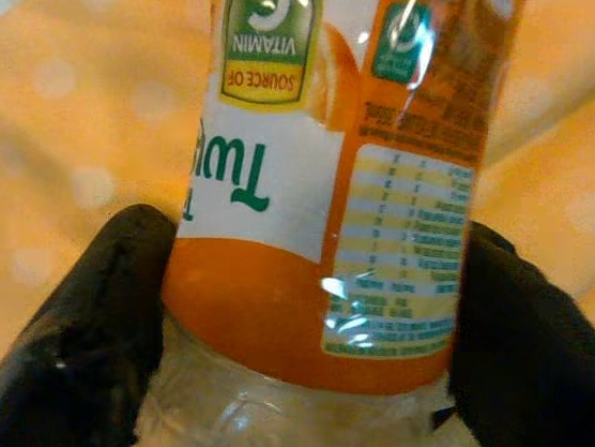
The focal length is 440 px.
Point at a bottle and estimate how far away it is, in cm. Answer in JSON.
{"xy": [310, 293], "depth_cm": 6.2}
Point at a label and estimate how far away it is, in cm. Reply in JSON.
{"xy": [272, 12], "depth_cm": 6.3}
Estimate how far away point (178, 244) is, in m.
0.07
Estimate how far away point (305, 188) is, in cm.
6.2
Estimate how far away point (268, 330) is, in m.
0.06
